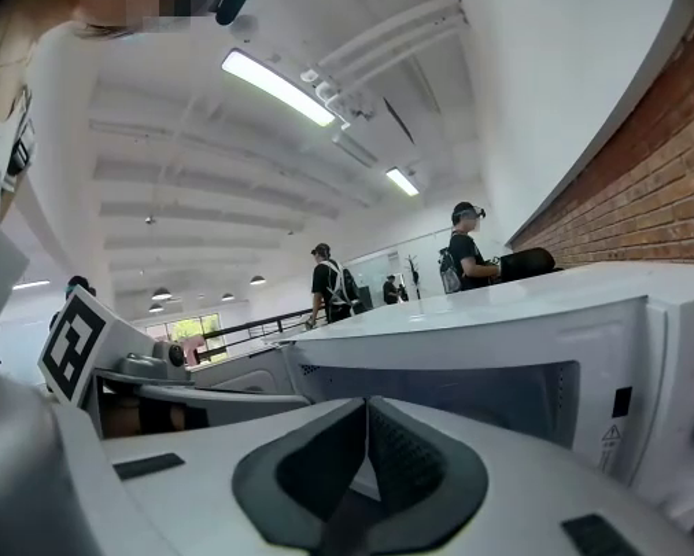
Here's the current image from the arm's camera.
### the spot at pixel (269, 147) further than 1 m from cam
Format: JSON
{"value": true}

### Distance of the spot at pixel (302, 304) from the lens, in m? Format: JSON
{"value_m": 4.910}

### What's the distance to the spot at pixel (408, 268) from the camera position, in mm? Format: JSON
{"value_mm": 4698}

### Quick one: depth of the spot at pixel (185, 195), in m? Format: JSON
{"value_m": 3.107}

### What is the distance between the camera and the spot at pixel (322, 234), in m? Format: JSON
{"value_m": 5.538}

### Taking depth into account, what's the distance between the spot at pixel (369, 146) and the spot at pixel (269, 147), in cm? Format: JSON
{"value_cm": 149.5}

